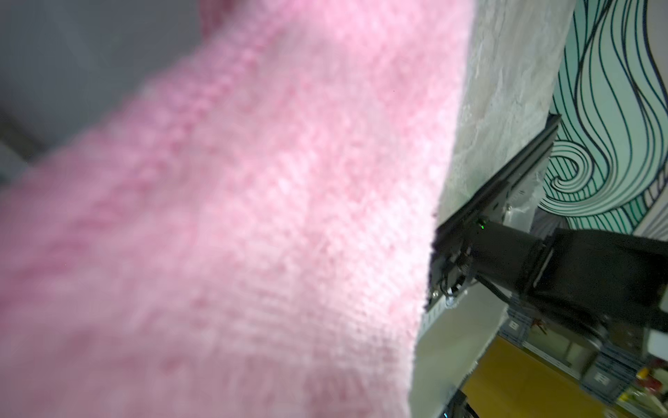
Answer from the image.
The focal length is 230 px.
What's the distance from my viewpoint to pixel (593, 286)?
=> Approximately 19.2 cm.
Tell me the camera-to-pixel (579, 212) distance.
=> Roughly 45.3 cm from the viewpoint.
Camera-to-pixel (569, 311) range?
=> That's 19.7 cm.
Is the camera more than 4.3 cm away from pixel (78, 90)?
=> yes
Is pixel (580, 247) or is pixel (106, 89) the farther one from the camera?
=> Pixel (580, 247) is the more distant one.
